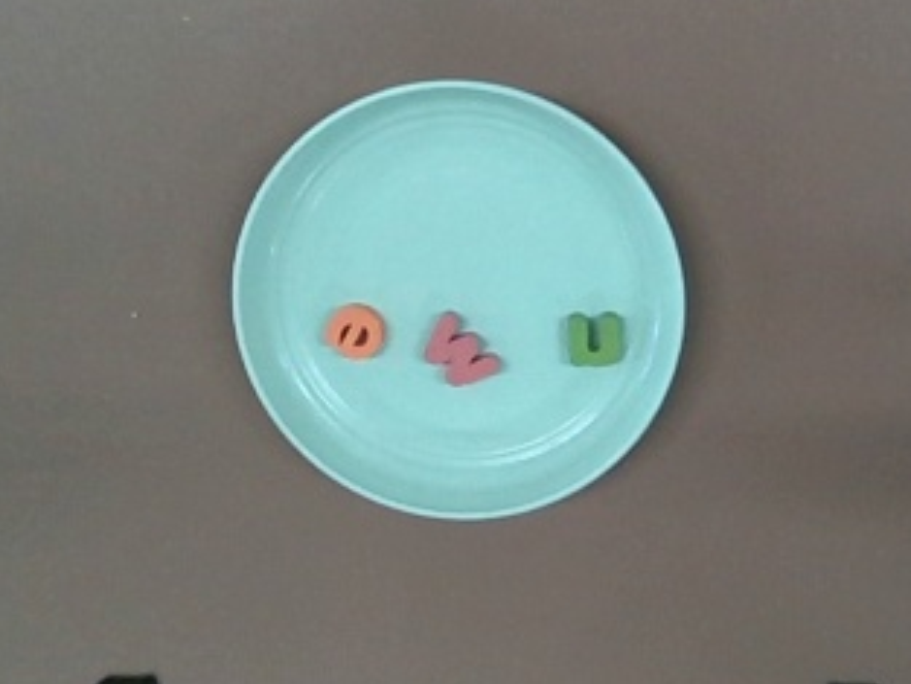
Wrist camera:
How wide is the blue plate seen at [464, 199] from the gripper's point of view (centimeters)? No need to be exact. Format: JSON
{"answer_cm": 20}
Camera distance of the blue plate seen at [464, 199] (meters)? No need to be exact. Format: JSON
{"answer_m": 0.50}
